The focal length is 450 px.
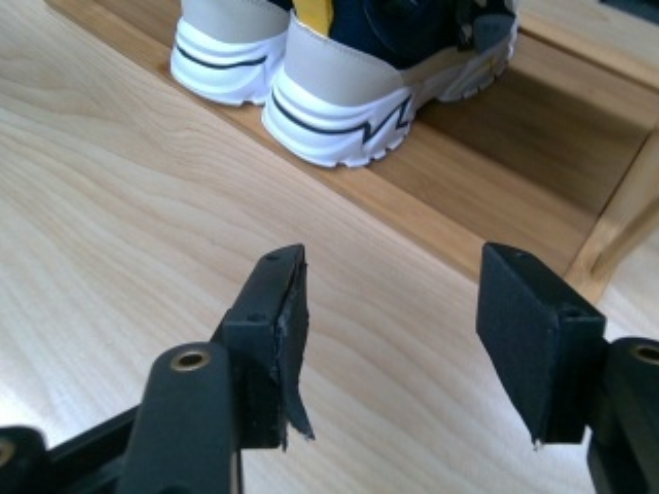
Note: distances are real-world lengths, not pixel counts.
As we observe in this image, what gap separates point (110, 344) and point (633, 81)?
0.385 meters

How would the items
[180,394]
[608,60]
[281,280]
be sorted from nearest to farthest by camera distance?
[180,394] → [281,280] → [608,60]

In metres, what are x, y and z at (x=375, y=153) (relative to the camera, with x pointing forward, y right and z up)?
(0.279, 0.029, 0.059)

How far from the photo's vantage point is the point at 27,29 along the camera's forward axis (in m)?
0.364

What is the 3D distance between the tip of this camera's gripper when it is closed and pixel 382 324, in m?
0.126

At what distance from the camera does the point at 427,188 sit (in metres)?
0.273

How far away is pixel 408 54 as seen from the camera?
23.9 cm

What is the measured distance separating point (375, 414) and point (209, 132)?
8.19 inches

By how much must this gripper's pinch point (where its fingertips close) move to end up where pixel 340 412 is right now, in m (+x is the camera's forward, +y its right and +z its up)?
(0.101, -0.010, -0.071)

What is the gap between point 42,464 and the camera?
2.28 inches

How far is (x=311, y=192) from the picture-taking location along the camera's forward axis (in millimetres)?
276

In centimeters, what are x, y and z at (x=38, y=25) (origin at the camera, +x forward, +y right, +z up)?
(36.7, -23.0, 17.6)

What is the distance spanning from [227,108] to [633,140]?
0.275 m

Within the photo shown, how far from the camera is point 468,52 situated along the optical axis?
27.3 centimetres

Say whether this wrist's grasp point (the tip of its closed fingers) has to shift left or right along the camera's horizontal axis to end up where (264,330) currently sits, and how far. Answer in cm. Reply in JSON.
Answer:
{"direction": "left", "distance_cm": 2.6}

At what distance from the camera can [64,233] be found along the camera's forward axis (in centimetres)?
26.8

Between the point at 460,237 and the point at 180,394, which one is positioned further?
the point at 460,237

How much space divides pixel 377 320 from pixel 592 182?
0.165 m

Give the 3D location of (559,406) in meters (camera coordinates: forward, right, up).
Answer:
(0.073, 0.039, -0.027)

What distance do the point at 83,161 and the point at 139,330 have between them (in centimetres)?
12.8

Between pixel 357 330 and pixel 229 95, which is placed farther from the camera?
pixel 229 95

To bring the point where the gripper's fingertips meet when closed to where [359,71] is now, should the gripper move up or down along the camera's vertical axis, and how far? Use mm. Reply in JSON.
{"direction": "up", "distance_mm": 102}

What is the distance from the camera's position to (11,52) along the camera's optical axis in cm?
35.1

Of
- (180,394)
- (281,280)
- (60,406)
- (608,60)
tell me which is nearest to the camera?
(180,394)

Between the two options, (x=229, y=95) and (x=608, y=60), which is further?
(x=608, y=60)

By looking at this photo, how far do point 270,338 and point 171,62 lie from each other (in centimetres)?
28.2

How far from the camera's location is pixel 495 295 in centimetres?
9.3
